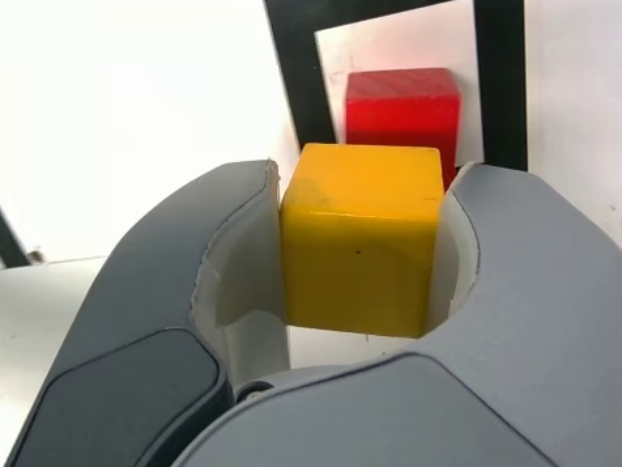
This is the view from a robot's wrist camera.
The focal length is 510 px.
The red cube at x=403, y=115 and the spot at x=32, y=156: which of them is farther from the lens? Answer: The spot at x=32, y=156
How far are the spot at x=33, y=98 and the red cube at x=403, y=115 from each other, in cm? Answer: 17.4 cm
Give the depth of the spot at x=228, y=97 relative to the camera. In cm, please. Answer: 22.3 cm
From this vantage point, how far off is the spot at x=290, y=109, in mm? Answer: 224 mm
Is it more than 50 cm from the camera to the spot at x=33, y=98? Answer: No
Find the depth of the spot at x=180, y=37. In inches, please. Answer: 8.3 in
